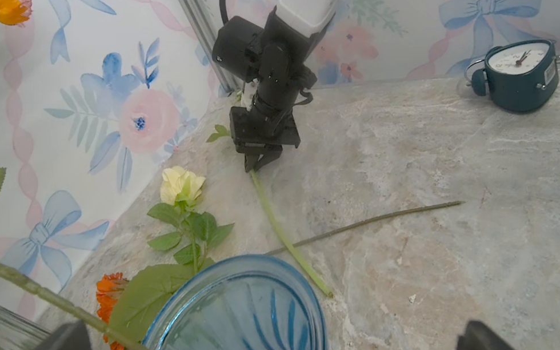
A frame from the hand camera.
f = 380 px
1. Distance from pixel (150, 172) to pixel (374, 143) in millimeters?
454 millimetres
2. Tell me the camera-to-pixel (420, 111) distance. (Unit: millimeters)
581 millimetres
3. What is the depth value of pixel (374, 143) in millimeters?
574 millimetres
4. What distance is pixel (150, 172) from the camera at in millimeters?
781 millimetres
